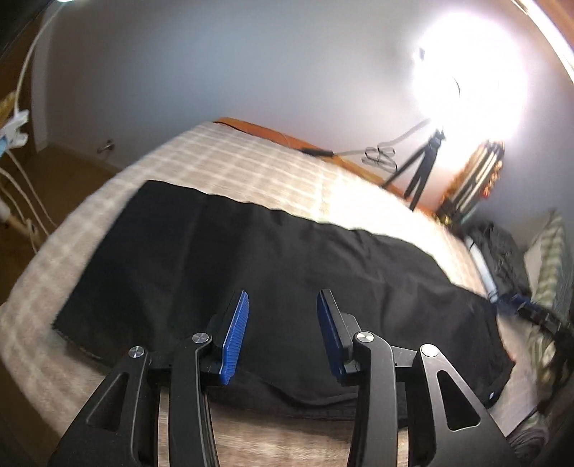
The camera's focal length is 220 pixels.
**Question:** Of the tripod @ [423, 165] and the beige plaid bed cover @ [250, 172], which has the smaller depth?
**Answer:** the beige plaid bed cover

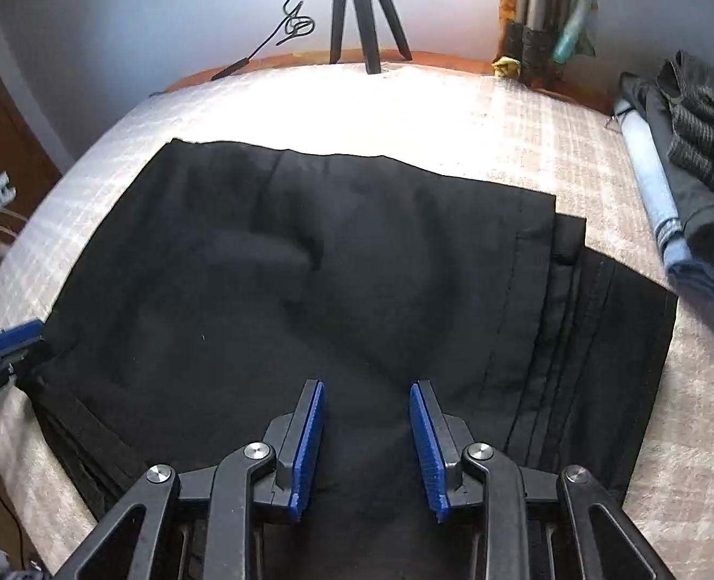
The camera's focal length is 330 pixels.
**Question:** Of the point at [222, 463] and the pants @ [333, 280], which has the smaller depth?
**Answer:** the point at [222, 463]

